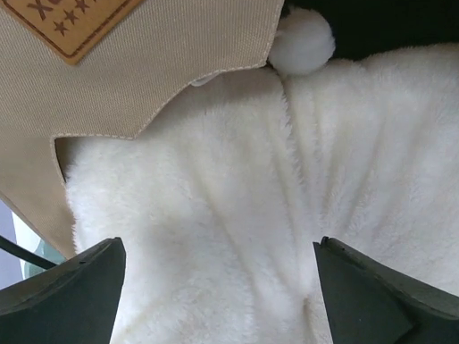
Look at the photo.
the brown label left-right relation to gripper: left
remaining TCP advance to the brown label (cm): 3.9
